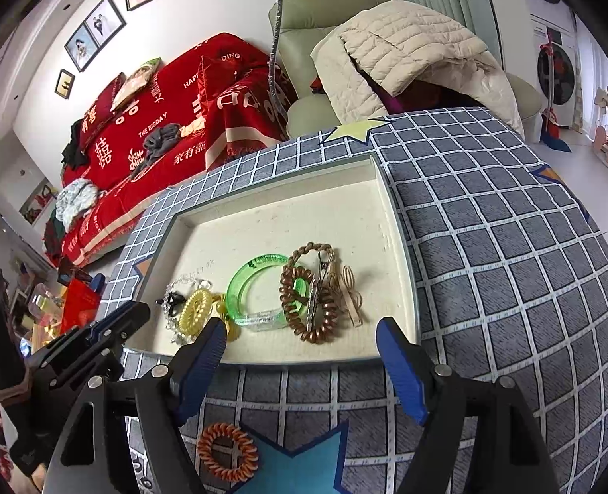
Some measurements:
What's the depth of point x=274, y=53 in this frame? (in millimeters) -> about 594 mm
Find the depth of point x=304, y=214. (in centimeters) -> about 27.6 cm
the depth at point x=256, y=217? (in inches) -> about 12.0 in
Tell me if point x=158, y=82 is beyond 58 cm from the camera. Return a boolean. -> true
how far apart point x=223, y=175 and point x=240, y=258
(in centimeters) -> about 23.3 cm
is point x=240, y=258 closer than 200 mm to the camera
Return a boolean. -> false
